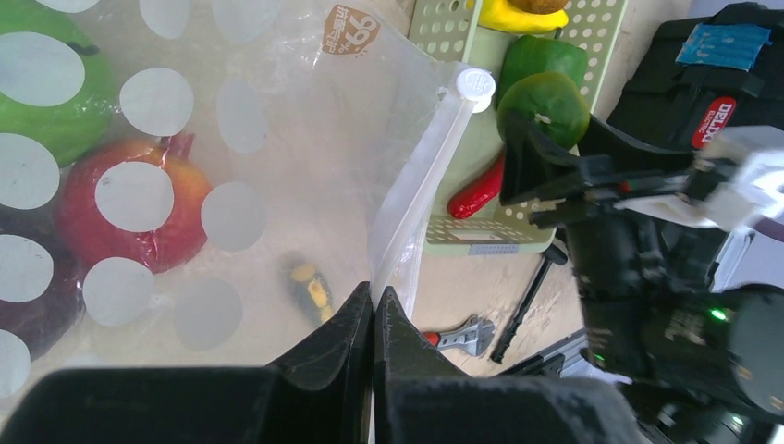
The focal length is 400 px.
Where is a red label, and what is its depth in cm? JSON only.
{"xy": [711, 119], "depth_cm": 50.8}
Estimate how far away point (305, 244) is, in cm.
34.3
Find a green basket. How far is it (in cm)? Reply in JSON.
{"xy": [447, 34], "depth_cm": 31.7}
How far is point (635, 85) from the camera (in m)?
0.60
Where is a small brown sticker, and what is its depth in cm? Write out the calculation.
Location: (352, 28)
Opposite edges: (325, 25), (372, 41)
Size in pixels = sqrt((372 - 325)**2 + (41 - 25)**2) = 50 px
Real size ~ 3.7 cm
Distance from the camera = focal length * real size / size in pixels = 400 * 3.7 / 50 = 29.6 cm
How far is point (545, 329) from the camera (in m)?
0.72
